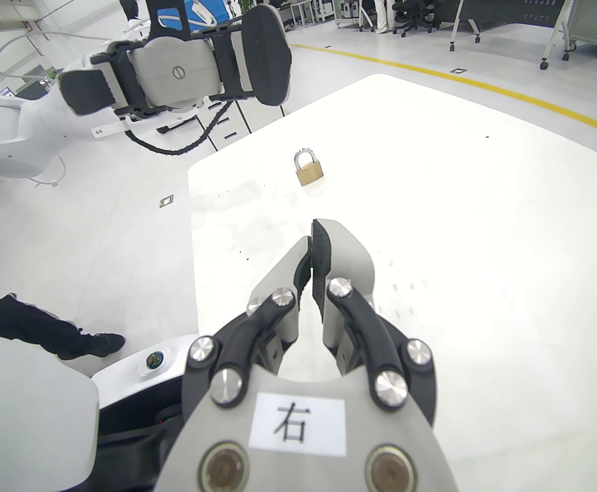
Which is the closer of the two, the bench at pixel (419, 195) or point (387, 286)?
point (387, 286)
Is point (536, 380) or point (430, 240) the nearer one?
point (536, 380)
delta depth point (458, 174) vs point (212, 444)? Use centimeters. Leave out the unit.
26.0
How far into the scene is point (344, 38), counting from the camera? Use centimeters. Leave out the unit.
387.1
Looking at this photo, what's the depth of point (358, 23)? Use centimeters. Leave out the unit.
410.3
